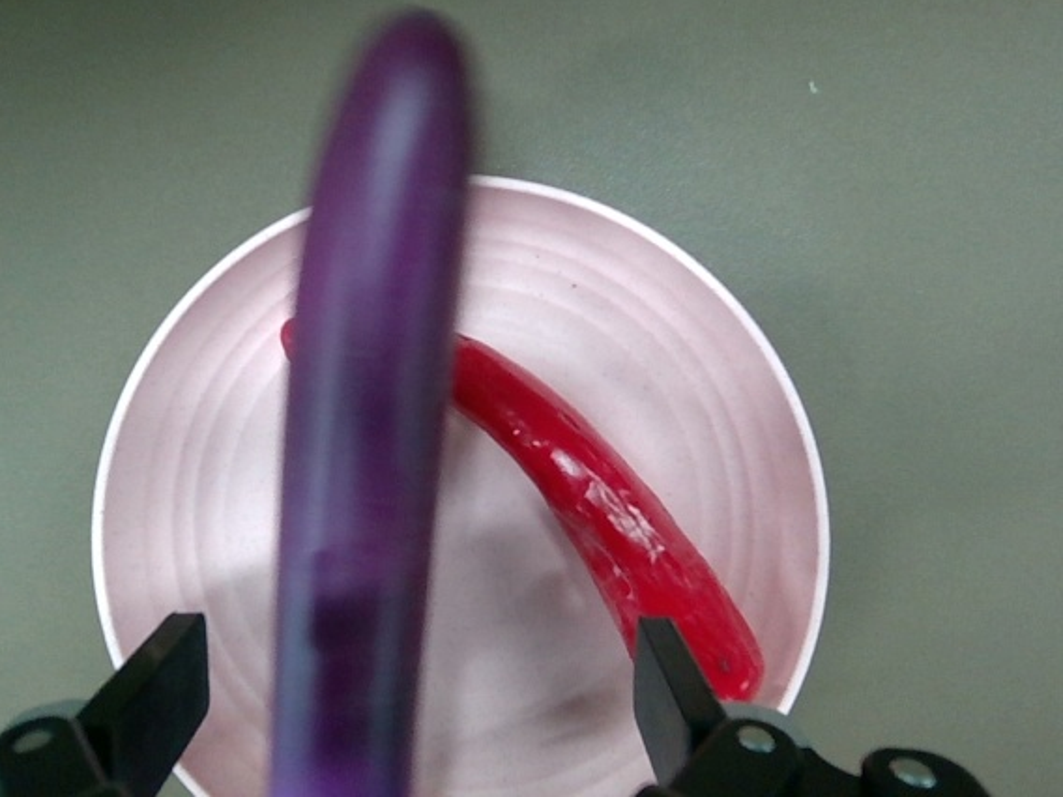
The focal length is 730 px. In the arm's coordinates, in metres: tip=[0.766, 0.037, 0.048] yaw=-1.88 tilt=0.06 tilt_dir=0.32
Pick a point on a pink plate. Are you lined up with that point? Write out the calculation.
Pink plate: at (582, 292)
Going straight down, the gripper lands at: (437, 578)
Error right in the image ≈ 0.043 m
Error up in the image ≈ 0.078 m
Image right, in the arm's axes = (cos(yaw), sin(yaw)) = (cos(-1.88), sin(-1.88)) = (-0.304, -0.953)
Image up, in the arm's axes = (-sin(yaw), cos(yaw)) = (0.953, -0.304)
Move = error right * image right + error up * image up = 0.043 * (-0.304, -0.953) + 0.078 * (0.953, -0.304) = (0.061, -0.065) m
Target = tip + move = (0.766, 0.037) + (0.061, -0.065) = (0.827, -0.028) m
Length of the move = sqrt(0.061^2 + (-0.065)^2) = 0.089 m
Lined up (within 0.02 m)? 0.089 >= 0.02, so no
